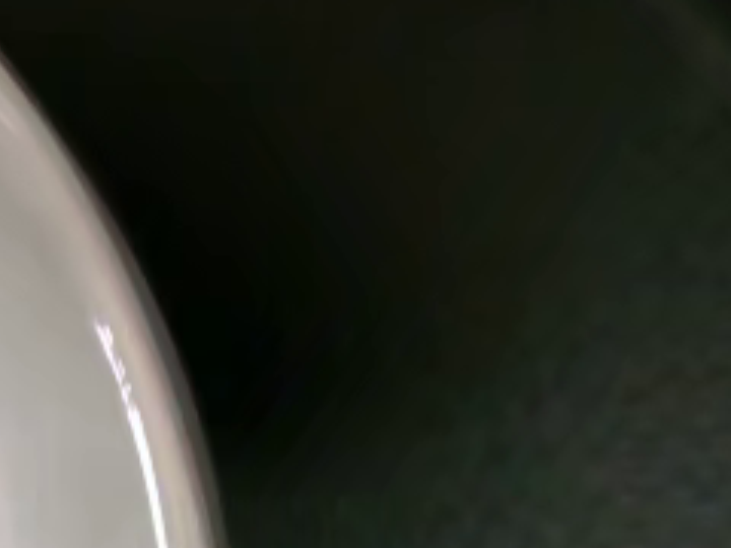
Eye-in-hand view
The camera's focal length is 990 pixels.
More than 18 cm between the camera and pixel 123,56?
No.
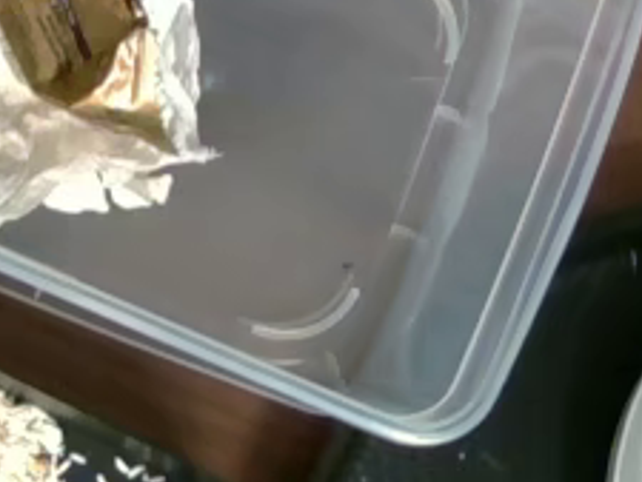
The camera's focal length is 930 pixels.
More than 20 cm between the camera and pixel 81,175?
Yes.
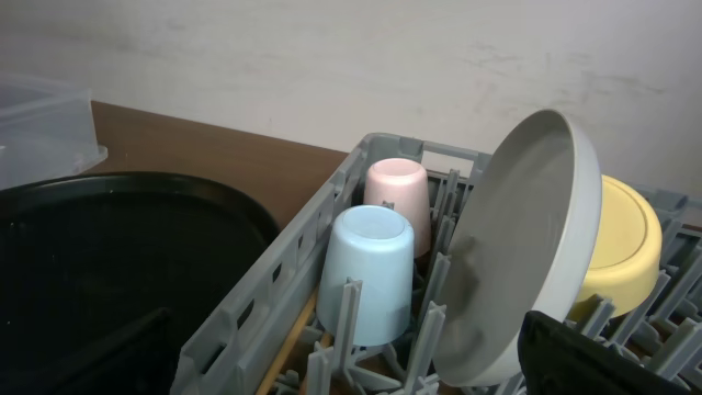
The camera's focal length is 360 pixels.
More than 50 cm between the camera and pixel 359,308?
No.
